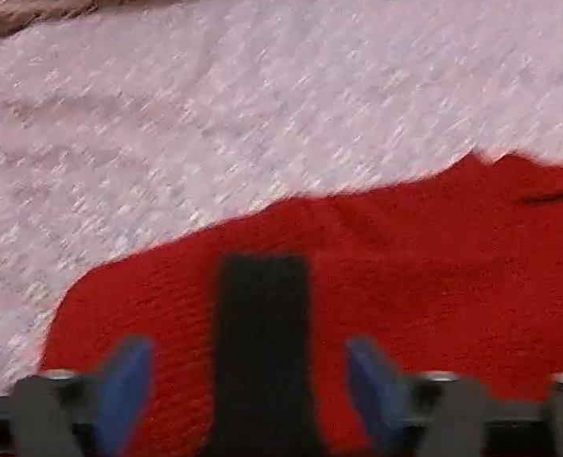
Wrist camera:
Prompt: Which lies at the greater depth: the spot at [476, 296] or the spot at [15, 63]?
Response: The spot at [15, 63].

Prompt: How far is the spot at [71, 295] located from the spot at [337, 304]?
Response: Approximately 10.6 centimetres.

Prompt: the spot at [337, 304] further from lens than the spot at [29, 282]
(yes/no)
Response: No.

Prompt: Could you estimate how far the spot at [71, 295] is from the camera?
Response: Approximately 22.2 centimetres.

